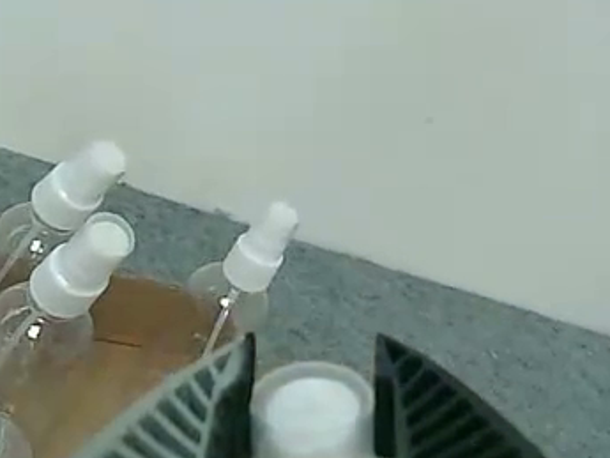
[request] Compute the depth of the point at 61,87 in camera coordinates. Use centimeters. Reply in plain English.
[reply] Maybe 57.0 cm.
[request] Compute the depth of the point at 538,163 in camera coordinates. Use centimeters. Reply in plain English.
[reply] Maybe 66.0 cm.
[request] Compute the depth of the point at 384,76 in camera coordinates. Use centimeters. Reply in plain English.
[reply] Maybe 58.7 cm.
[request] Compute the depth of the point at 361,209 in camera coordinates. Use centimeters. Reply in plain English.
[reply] Maybe 67.3 cm.
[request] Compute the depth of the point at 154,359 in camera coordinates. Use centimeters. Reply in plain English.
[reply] Maybe 48.3 cm.
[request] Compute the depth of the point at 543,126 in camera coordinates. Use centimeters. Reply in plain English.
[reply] Maybe 63.5 cm.
